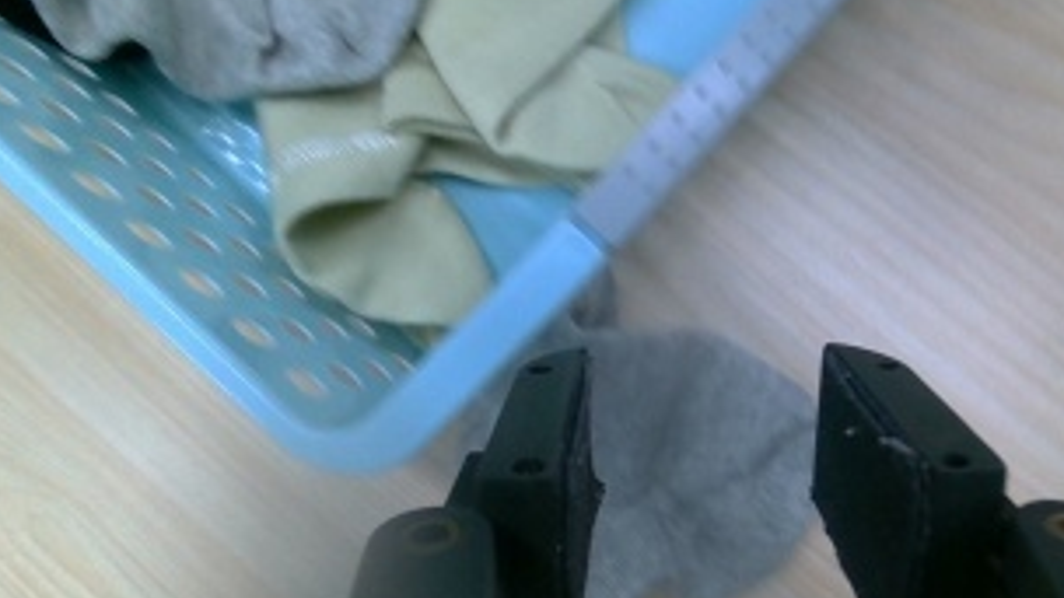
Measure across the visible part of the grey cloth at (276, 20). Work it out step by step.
Real size ≈ 8.7 cm
Edges: (47, 20), (411, 20)
Size in the image = 411 − 47 = 364 px
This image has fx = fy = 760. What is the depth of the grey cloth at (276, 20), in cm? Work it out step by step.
Distance = focal length × real size / size in the image = 760 × 8.7 / 364 = 18.2 cm
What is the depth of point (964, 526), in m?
0.074
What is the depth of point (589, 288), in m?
0.210
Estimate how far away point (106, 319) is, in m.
0.229
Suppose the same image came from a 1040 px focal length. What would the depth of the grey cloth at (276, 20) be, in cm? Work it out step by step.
Distance = focal length × real size / size in the image = 1040 × 8.7 / 364 = 24.9 cm
